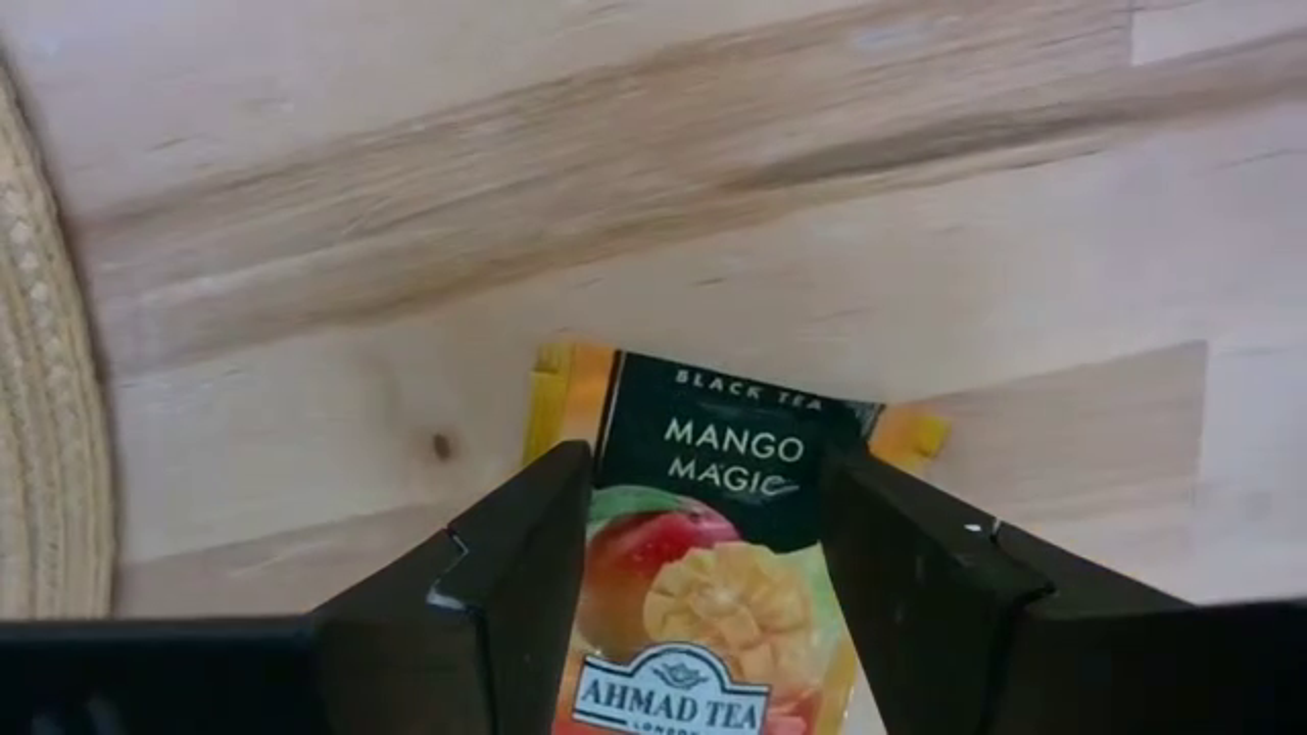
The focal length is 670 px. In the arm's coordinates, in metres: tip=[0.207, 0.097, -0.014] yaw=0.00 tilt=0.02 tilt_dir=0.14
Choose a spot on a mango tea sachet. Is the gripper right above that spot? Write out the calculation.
Mango tea sachet: at (719, 460)
Spot straight below the gripper: (713, 474)
Error right in the picture ≈ 0.000 m
Error up in the picture ≈ 0.006 m
Picture right, in the arm's axes = (cos(yaw), sin(yaw)) = (cos(0.00), sin(0.00)) = (1.000, 0.000)
Picture up, in the arm's axes = (-sin(yaw), cos(yaw)) = (0.000, 1.000)
Move = error right · picture right + error up · picture up = 0.000 · (1.000, 0.000) + 0.006 · (0.000, 1.000) = (0.000, 0.006) m
Goal = tip + move = (0.207, 0.097) + (0.000, 0.006) = (0.207, 0.103) m
Distance to move = √(0.000² + 0.006²) = 0.006 m
Lined up (within 0.02 m)? 0.006 < 0.02, so yes
